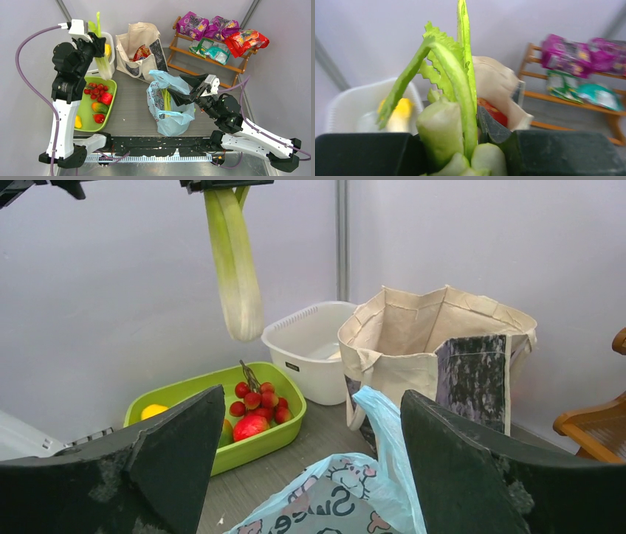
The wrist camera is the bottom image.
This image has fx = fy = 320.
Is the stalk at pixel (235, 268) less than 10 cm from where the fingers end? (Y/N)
N
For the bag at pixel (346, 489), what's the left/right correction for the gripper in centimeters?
right 4.3 cm
